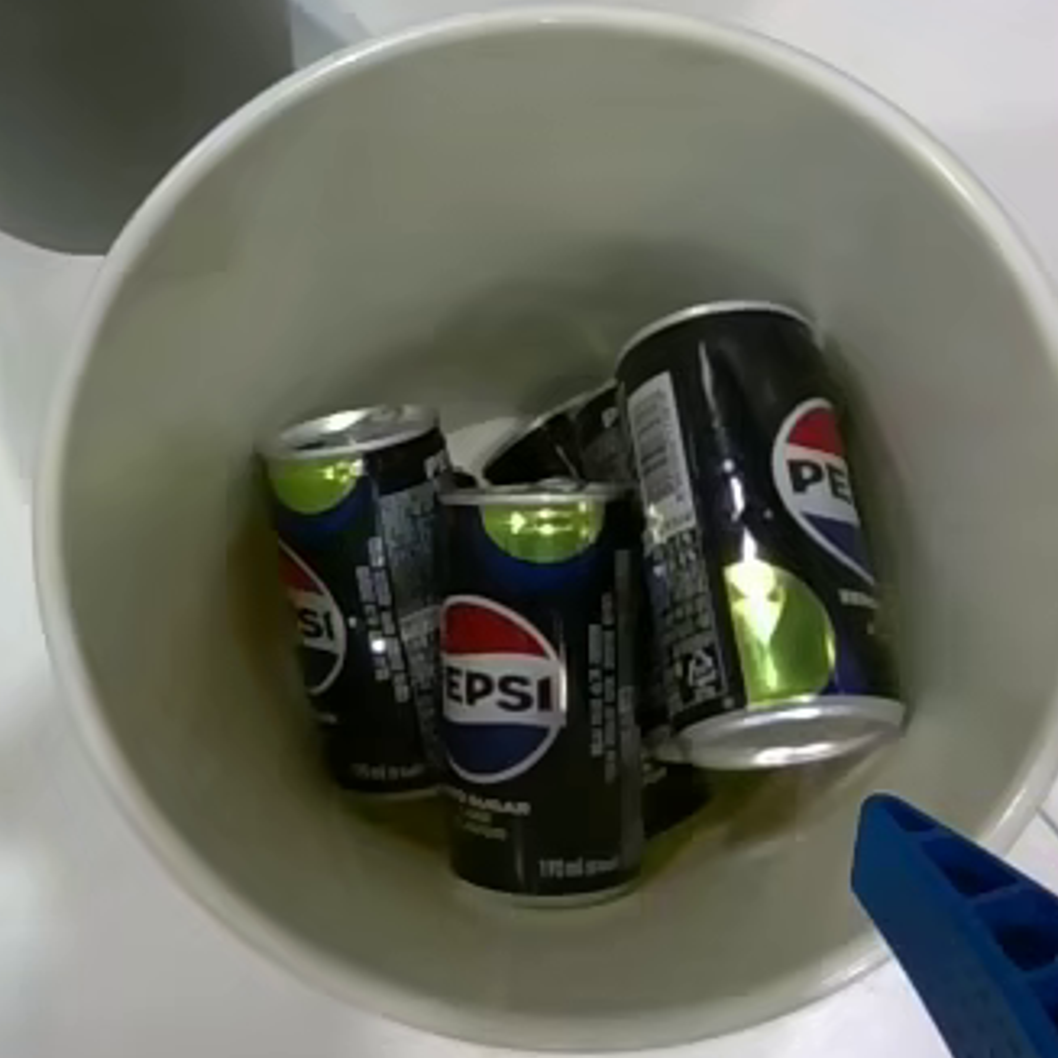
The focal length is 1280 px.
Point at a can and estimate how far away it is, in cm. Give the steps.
Position in the image: (758, 535)
Edges: (704, 305), (788, 769)
Apparent size = √((788 − 704)² + (769 − 305)²) = 472 px
Physical size ≈ 11.3 cm
Depth = focal length × physical size / apparent size = 1280 × 11.3 / 472 = 30.6 cm
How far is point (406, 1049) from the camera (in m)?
0.435
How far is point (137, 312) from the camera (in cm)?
27.7
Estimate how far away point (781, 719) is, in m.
0.274
